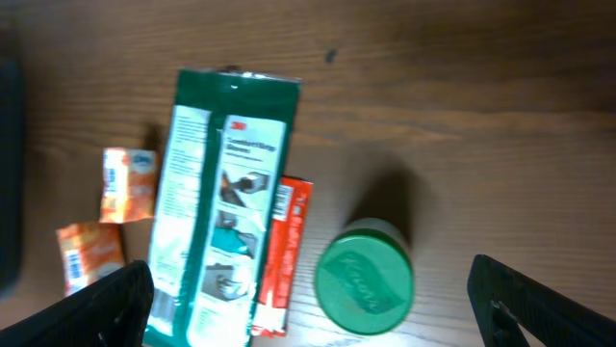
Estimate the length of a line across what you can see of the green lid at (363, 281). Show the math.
True size ≈ 6.3 cm
Edge pixels: (315, 281), (413, 281)
Size in pixels = 413 − 315 = 98 px
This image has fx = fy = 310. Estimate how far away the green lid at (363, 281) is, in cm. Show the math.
Distance from the camera = focal length × true size ÷ size in pixels = 310 × 6.3 ÷ 98 = 19.9 cm
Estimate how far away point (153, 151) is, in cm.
34.3
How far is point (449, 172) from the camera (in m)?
0.264
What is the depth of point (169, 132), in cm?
33.8
